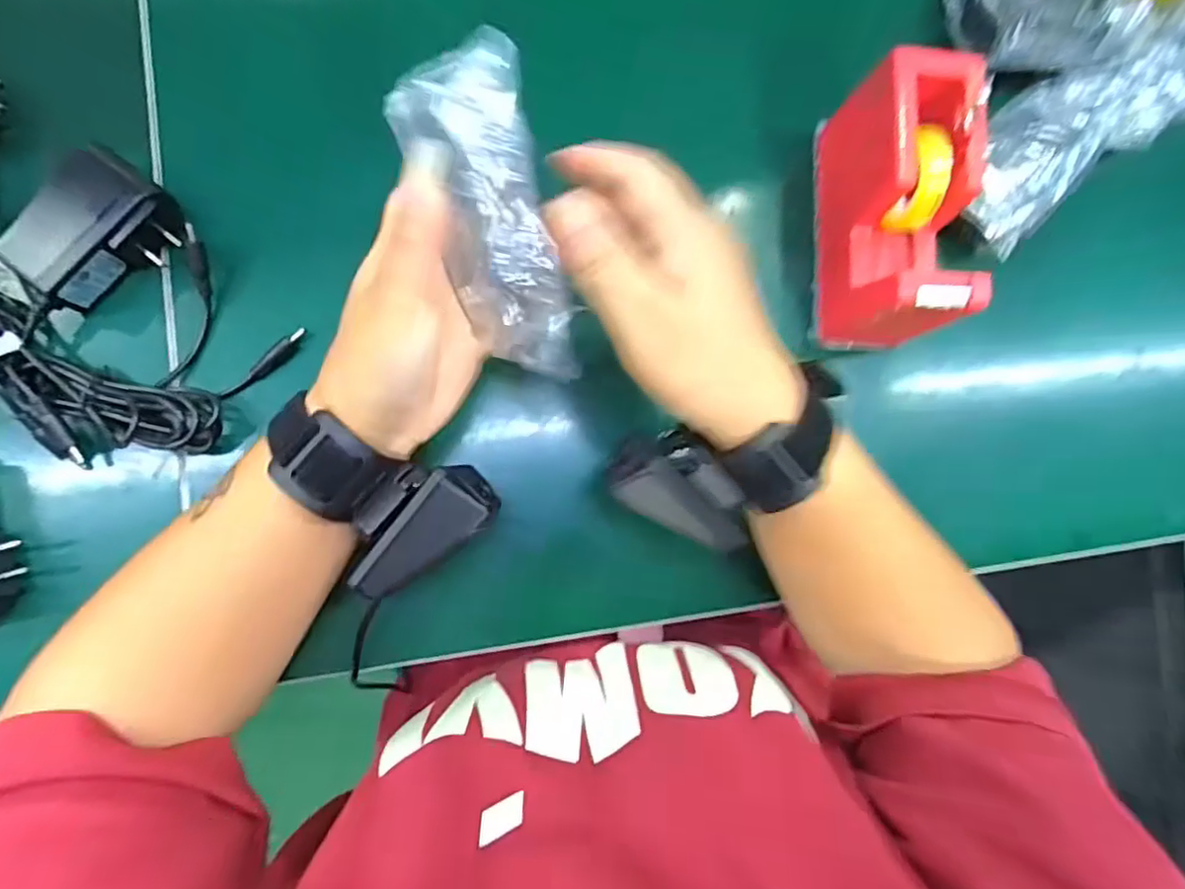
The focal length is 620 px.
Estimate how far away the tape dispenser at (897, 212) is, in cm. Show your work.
Opposite edges: (901, 45), (901, 344)
Actual span ≈ 15.7 cm
Span in the image = 344 - 45 = 299 px
Distance = focal length × actual span / span in the image = 620 × 15.7 / 299 = 32.6 cm
